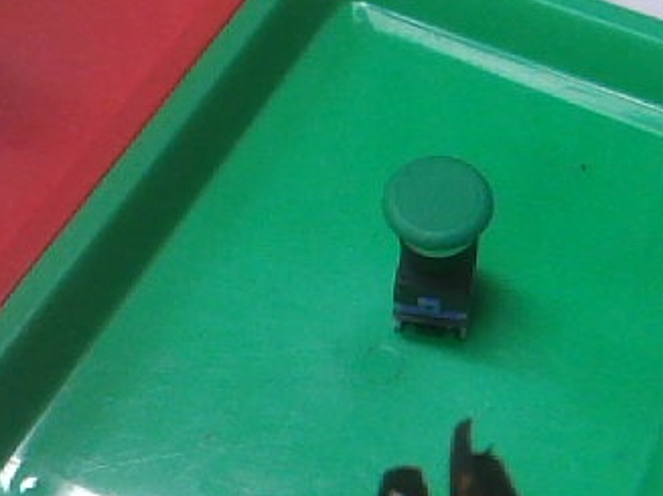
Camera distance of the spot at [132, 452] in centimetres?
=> about 37.7 cm
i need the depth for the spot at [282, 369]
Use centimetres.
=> about 39.1 cm
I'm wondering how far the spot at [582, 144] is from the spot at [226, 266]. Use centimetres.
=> about 16.6 cm
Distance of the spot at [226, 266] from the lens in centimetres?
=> about 41.7 cm
